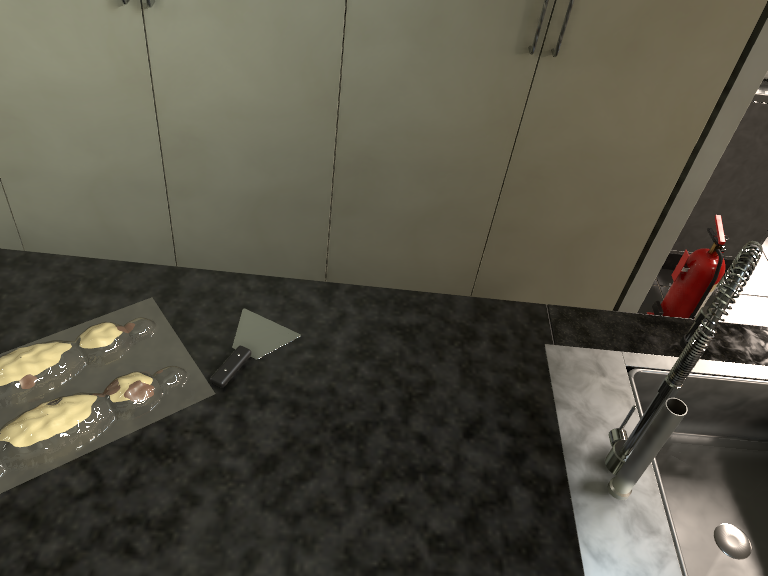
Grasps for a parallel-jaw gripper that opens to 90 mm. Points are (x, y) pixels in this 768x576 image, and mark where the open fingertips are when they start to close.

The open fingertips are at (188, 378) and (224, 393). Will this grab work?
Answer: No

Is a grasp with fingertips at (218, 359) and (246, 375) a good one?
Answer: Yes

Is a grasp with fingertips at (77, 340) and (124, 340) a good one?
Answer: Yes

